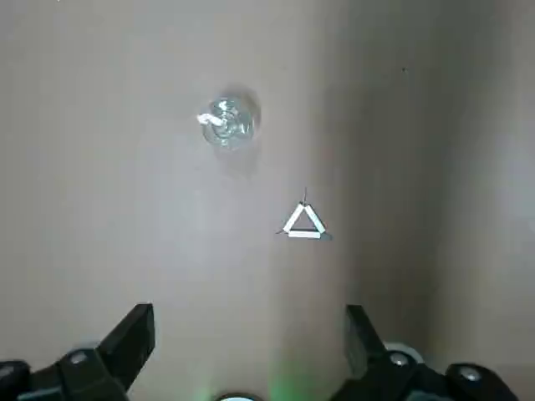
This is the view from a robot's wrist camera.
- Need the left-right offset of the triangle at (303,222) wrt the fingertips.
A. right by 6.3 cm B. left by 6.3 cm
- A
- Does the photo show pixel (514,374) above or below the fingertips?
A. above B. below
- B
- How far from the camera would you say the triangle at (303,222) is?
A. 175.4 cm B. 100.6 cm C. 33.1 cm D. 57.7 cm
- D
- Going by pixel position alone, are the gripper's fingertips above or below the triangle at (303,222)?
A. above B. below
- B
